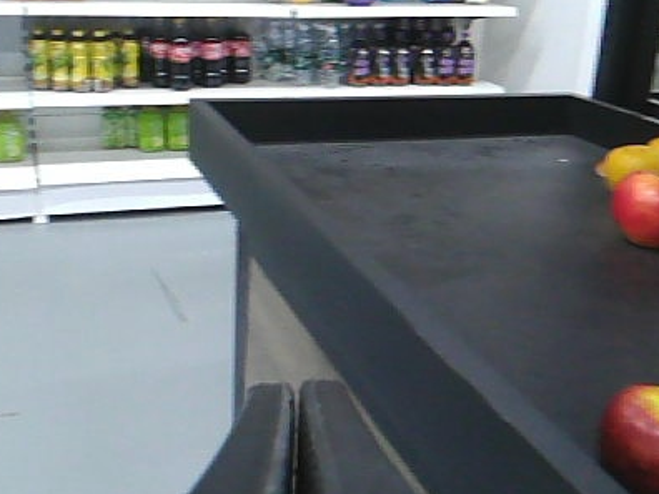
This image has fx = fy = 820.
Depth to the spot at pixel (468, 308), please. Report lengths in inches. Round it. The spot at pixel (468, 308) sits about 32 inches away.
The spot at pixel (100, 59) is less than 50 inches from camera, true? no
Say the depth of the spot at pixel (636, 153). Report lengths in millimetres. The depth is 1175 millimetres.
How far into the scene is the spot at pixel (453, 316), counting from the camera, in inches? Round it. Roughly 31 inches from the viewpoint.
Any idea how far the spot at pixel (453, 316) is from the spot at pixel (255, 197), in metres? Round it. Somewhere around 0.31 metres.
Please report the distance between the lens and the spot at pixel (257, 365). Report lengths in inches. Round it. 51 inches or so.
